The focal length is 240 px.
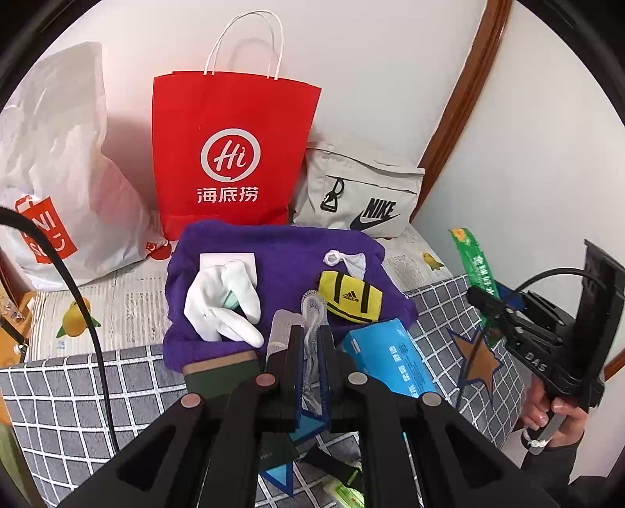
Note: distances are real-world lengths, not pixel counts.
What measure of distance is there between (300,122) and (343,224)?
0.223 metres

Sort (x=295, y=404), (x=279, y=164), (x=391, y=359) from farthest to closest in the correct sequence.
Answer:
(x=279, y=164)
(x=391, y=359)
(x=295, y=404)

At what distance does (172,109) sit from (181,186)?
0.121 m

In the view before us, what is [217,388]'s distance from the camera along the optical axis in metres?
0.195

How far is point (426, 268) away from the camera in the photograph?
0.531 meters

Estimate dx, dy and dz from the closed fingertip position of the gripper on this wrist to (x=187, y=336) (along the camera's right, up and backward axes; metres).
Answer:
(-0.132, -0.036, -0.102)

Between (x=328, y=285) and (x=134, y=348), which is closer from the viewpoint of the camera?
(x=134, y=348)

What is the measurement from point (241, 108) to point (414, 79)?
1.602 feet

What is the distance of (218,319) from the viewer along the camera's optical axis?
25.0cm

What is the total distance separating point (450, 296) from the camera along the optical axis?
0.465 meters

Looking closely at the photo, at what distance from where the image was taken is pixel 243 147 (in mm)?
295

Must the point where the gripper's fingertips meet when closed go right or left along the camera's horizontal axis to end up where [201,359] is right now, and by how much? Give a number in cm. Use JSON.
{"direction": "left", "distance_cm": 10.8}

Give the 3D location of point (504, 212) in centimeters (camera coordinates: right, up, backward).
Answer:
(56.1, 17.0, -50.0)

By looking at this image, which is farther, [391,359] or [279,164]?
[279,164]

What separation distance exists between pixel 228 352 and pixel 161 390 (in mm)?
102

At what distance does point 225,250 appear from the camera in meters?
0.378

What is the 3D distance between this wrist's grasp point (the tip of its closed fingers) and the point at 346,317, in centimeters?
22.8

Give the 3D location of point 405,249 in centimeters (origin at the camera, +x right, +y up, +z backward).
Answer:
(24.0, 5.4, -56.1)

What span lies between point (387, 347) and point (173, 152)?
0.385 m

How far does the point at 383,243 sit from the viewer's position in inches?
21.56

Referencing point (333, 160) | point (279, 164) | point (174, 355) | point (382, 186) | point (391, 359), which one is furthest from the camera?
point (382, 186)

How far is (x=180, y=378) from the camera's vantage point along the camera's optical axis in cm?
23.2

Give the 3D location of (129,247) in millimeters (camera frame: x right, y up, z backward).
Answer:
(-265, 36, -283)

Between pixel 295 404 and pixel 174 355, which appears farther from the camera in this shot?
pixel 174 355

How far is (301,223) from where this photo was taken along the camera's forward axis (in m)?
0.470

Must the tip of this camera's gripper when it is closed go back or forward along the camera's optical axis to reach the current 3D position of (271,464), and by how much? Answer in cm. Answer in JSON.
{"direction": "forward", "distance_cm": 3.0}

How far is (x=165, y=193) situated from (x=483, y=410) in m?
0.658
